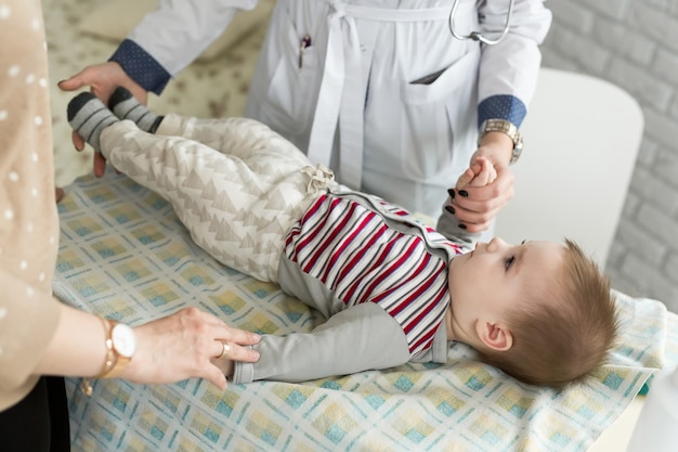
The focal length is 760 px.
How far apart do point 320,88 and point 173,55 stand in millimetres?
302

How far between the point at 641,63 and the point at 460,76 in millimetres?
1149

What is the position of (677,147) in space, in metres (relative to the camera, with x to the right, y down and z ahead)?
(1.03, -0.24, 2.33)

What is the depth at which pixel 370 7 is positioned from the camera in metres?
1.40

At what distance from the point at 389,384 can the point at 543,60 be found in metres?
1.96

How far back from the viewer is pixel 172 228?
135 centimetres

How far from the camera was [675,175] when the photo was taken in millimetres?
2348

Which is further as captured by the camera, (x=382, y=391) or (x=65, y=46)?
(x=65, y=46)

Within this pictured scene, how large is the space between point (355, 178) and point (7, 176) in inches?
35.9

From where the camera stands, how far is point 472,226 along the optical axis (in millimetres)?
1334

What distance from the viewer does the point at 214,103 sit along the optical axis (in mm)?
2740

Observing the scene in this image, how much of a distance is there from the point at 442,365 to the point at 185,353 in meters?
0.46

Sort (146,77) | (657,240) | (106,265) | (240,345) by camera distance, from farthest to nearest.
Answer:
1. (657,240)
2. (146,77)
3. (106,265)
4. (240,345)

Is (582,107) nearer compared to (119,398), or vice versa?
(119,398)

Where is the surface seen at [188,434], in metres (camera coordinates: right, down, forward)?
(-0.20, 0.28, 1.02)

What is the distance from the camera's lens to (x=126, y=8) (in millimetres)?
2617

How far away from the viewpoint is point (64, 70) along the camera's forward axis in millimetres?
2451

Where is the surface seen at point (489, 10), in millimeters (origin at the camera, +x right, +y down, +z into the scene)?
(291, -418, 1478)

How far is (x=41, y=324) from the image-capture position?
698 millimetres

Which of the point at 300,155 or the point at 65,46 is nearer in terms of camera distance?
the point at 300,155

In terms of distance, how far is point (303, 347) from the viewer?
1051mm

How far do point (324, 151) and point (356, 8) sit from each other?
28 centimetres

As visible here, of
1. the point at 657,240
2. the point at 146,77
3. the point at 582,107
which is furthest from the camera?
the point at 657,240
